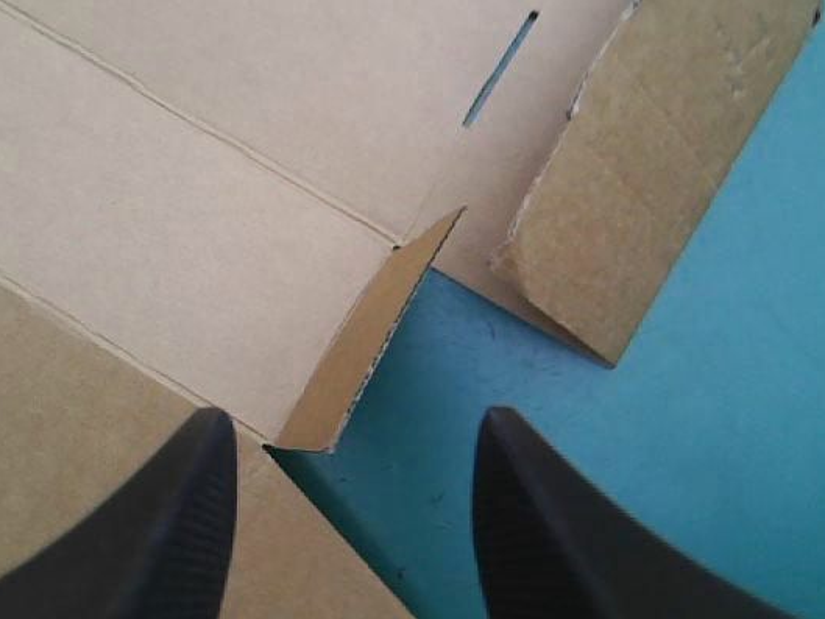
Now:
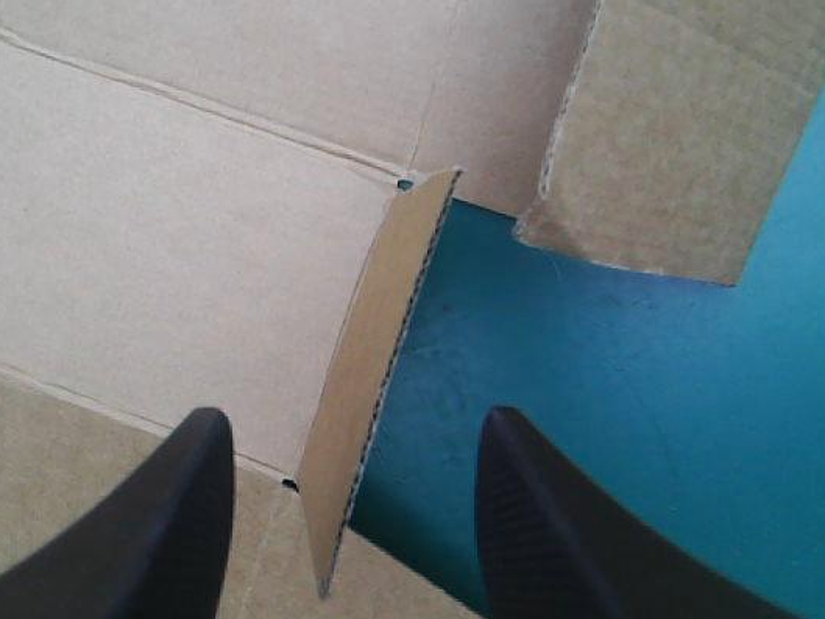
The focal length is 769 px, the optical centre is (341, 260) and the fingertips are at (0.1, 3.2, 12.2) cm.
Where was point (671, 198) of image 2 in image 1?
[583, 277]
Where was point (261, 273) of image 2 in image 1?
[280, 287]
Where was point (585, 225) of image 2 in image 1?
[530, 270]
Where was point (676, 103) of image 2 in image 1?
[594, 214]
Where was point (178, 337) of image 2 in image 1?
[206, 320]
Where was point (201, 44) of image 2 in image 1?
[277, 123]
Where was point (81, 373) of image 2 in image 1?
[123, 330]
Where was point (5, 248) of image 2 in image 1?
[89, 226]
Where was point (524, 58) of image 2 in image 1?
[497, 182]
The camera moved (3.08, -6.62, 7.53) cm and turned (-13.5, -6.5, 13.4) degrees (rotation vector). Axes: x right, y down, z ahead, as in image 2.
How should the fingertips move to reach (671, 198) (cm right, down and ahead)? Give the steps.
In image 1: (583, 277)
Lens distortion: small
With the camera's turn undone = (583, 277) rotated by (13.5, 6.5, -13.4) degrees = (667, 19)
Disparity in y = 19 - 198 = -179 px
Pixels from centre = 19 - 260 = -241 px
Depth = (focal length * move down - pixels from centre * move ahead) / disparity = (769 * (-6.62) - (-241) * 7.53) / (-179) = (-5090.78 - (-1814.73)) / (-179) = -3276.05 / (-179) = 18.3 cm
Right of the camera = (x - centre x) * depth / focal length = (671 - 341) * 18.3 / 769 = 7.9 cm
Down from the camera = (y - centre y) * depth / focal length = (198 - 260) * 18.3 / 769 = -1.5 cm
Offset = (right, down, depth) - fingertips = (7.9, -1.5, 18.3) - (0.1, 3.2, 12.2) = (7.8, -4.7, 6.1) cm
Is that point where the fingertips would close? no
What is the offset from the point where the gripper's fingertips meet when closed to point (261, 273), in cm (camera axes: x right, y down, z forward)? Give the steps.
In image 1: (280, 287)
Lens distortion: small
With the camera's turn undone = (280, 287) rotated by (13.5, 6.5, -13.4) degrees = (353, 109)
Disparity in y = 109 - 273 = -164 px
Pixels from centre = 109 - 260 = -151 px
Depth = (focal length * move down - pixels from centre * move ahead) / disparity = (769 * (-6.62) - (-151) * 7.53) / (-164) = (-5090.78 - (-1137.03)) / (-164) = -3953.75 / (-164) = 24.1 cm
Right of the camera = (x - centre x) * depth / focal length = (261 - 341) * 24.1 / 769 = -2.5 cm
Down from the camera = (y - centre y) * depth / focal length = (273 - 260) * 24.1 / 769 = 0.4 cm
Offset = (right, down, depth) - fingertips = (-2.5, 0.4, 24.1) - (0.1, 3.2, 12.2) = (-2.6, -2.8, 11.9) cm
Is that point where the fingertips would close? no
